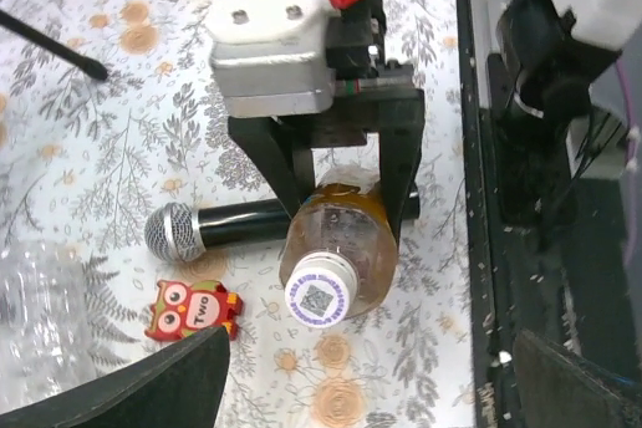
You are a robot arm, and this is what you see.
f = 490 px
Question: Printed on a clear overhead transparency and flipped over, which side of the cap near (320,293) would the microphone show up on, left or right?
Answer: Right.

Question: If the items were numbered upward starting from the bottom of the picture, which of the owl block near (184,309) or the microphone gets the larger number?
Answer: The microphone.

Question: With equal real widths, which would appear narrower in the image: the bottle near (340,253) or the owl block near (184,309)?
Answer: The owl block.

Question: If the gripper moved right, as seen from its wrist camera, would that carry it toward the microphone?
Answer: No.

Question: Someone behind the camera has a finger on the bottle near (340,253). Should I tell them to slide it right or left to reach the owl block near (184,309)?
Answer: Left.

